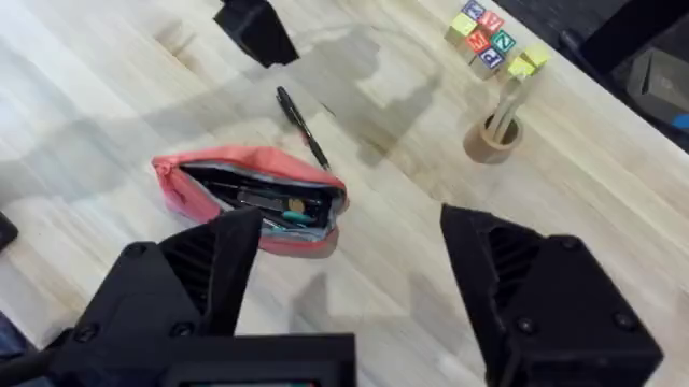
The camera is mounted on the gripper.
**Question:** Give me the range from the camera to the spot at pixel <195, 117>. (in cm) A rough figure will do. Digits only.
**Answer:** 53

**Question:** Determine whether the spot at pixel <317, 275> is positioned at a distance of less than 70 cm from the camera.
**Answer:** yes

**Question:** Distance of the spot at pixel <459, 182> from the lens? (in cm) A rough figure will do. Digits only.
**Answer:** 54

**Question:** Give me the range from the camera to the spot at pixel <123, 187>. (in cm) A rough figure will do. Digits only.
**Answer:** 50

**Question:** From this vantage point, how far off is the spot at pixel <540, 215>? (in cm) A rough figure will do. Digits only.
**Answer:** 54

